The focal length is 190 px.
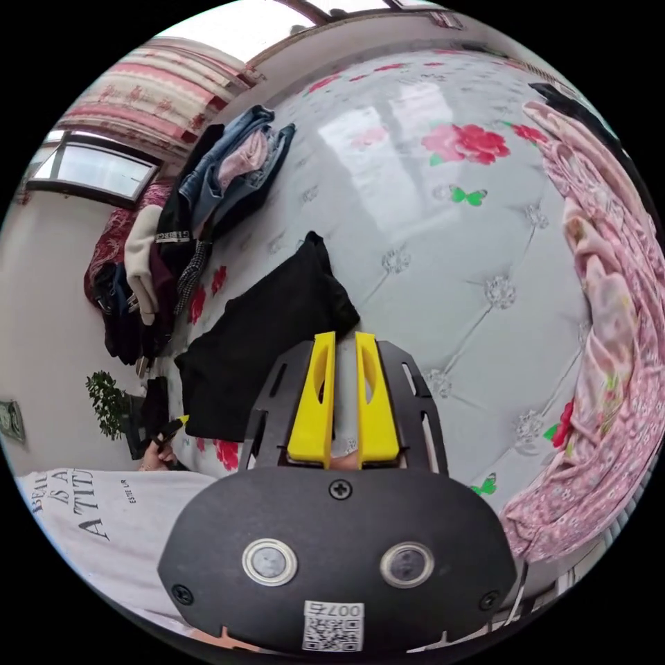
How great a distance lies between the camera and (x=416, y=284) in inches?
7.89

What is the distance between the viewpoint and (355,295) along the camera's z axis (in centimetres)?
23.8

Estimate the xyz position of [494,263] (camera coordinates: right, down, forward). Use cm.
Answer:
(17.0, -8.2, 15.6)

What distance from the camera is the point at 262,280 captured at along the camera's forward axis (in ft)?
1.029

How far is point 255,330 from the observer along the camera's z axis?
1.027 feet

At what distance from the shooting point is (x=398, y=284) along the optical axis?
0.211m

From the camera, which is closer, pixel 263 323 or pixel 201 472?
pixel 263 323

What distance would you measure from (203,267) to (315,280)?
1.670 feet

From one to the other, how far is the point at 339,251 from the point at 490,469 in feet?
1.072

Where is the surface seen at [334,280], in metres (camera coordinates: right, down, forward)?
(-0.001, -0.077, 0.241)

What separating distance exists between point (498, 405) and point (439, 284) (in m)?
0.140

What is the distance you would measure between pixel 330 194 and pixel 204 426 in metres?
0.567

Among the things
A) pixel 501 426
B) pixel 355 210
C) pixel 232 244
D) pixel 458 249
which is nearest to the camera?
pixel 501 426

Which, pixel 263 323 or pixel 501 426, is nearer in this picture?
pixel 501 426

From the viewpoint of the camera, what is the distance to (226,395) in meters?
0.350

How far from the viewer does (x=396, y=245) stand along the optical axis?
0.709 ft

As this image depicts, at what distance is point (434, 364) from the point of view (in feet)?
0.603

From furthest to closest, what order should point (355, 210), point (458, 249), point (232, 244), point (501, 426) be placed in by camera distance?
point (232, 244) > point (355, 210) > point (458, 249) > point (501, 426)

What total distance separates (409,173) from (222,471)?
0.718 meters

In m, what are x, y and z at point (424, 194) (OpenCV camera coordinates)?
(0.119, -0.195, 0.199)

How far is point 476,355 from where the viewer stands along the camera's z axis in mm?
163

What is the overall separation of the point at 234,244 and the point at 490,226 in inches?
21.14

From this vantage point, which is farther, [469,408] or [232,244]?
[232,244]
